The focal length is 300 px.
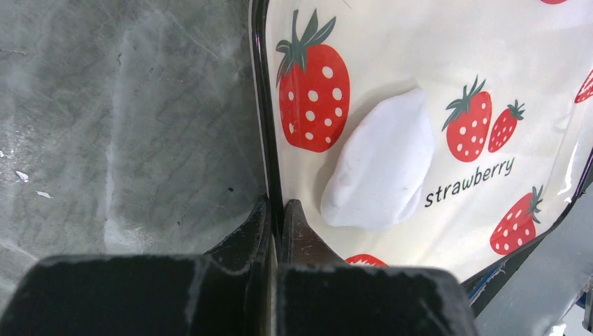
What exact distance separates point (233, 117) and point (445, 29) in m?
0.125

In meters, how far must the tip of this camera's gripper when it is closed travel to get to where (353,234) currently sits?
0.063

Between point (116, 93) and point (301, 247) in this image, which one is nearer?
point (301, 247)

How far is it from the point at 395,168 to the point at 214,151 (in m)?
0.098

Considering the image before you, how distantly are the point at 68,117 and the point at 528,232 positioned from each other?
1.291ft

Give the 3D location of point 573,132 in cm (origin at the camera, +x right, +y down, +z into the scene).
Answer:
(26.1, -3.5, 28.1)

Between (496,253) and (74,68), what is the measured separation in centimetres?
35.7

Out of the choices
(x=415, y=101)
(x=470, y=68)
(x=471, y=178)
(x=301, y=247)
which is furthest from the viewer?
(x=471, y=178)

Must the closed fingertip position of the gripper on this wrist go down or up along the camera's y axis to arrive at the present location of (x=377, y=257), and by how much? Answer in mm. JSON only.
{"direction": "down", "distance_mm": 44}

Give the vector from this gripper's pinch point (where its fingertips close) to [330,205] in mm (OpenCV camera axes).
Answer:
(25, 2, 12)

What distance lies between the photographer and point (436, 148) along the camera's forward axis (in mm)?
196

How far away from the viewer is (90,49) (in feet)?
0.324

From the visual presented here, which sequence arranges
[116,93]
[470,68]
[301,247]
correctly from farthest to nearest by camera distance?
[470,68], [116,93], [301,247]

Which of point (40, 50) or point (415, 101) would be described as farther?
point (415, 101)

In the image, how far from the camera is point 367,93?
0.153 metres

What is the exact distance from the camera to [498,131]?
0.738ft

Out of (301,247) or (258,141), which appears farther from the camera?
(258,141)

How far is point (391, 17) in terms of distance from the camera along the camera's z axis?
0.144 m

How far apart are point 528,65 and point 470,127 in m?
0.063

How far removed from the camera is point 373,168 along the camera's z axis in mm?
161

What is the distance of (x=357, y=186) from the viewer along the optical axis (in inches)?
6.32

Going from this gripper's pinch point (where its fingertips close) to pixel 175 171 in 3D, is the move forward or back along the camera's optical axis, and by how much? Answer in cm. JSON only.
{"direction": "back", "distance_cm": 2.1}

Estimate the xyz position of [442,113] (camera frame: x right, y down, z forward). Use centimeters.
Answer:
(9.1, -3.5, 18.7)

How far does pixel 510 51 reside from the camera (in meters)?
0.197

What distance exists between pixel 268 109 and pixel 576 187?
1.242 feet

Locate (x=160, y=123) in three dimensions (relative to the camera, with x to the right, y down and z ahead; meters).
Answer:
(-0.053, -0.018, 0.118)

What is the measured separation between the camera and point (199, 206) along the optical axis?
5.48 inches
